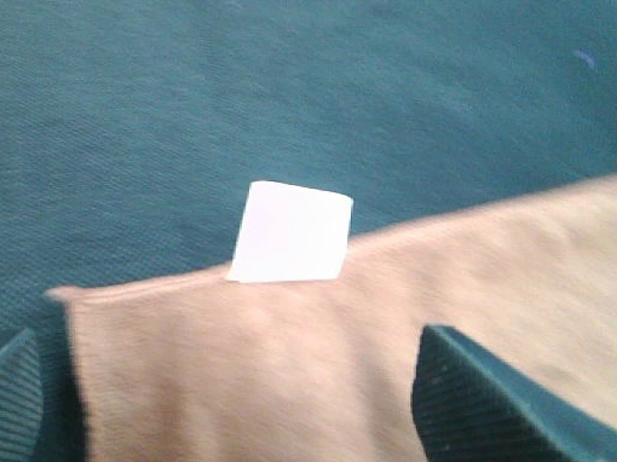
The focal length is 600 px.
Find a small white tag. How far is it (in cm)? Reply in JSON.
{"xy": [293, 236], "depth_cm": 21.4}
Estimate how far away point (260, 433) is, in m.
0.17
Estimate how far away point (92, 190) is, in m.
0.22
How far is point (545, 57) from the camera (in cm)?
29.2
